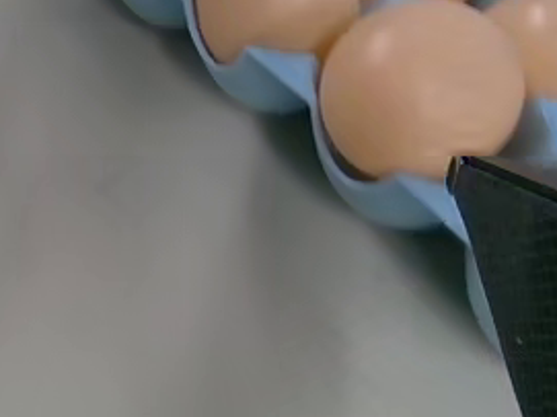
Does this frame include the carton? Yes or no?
yes
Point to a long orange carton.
I'd need a view that shows the long orange carton, and this one doesn't.
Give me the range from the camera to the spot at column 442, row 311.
around 19.6 centimetres
